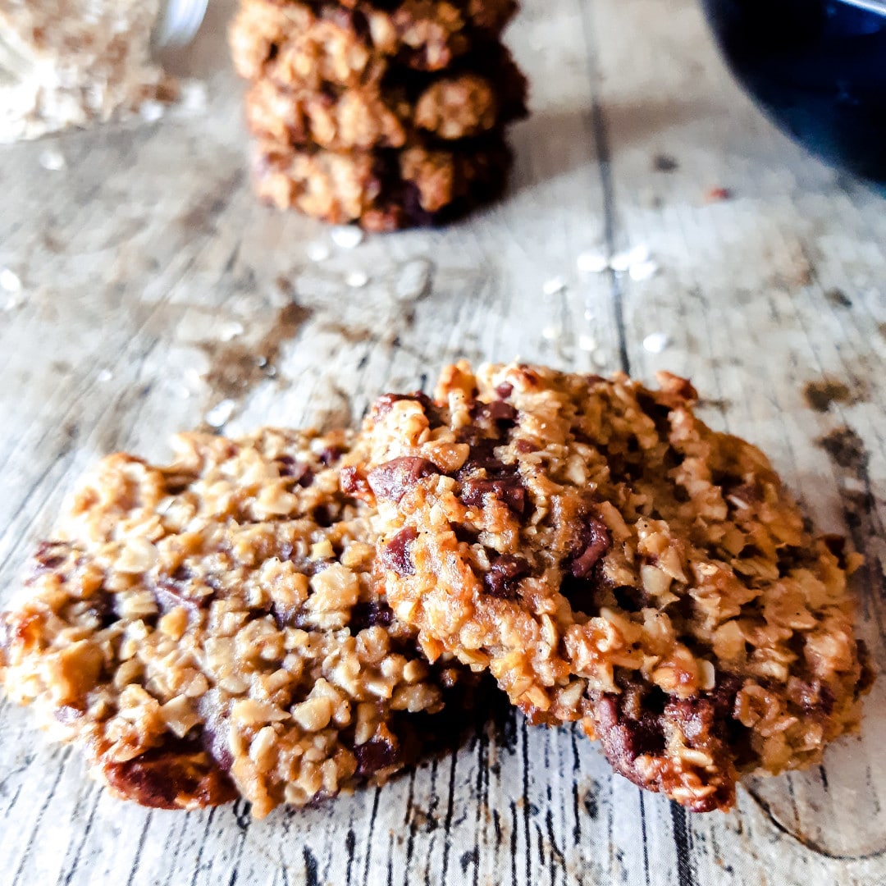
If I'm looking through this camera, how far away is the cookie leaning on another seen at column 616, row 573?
15 cm.
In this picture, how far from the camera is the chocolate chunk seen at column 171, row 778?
16 cm.
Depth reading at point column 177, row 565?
17 cm.
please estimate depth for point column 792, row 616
16 cm.
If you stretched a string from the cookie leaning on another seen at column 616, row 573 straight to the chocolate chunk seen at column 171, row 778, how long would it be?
6 cm.
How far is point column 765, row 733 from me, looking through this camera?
15 cm.
